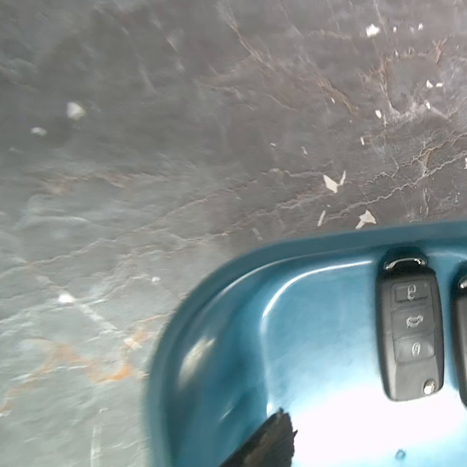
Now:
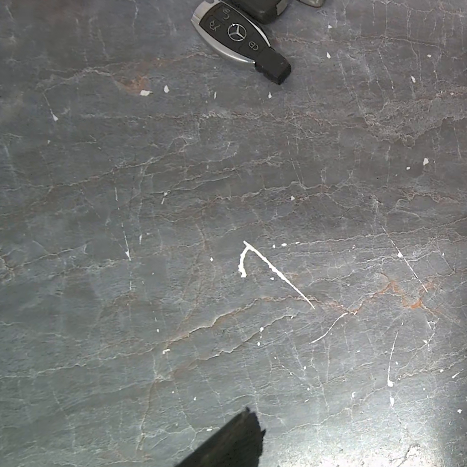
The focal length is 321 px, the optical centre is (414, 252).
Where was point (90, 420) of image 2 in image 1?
out of view
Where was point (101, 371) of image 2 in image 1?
out of view
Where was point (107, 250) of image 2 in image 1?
out of view
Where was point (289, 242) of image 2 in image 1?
out of view
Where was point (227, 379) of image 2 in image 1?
out of view
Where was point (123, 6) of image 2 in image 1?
out of view
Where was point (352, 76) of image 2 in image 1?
out of view
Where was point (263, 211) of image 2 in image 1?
out of view
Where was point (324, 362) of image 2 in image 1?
out of view
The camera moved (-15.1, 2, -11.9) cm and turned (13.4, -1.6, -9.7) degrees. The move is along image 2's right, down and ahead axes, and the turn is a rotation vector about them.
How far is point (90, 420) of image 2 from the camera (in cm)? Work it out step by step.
Match in image 1: out of view, so can't triangulate
Depth ≈ 21.1 cm
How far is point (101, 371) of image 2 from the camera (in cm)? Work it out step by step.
Match in image 1: out of view, so can't triangulate
Depth ≈ 21.5 cm
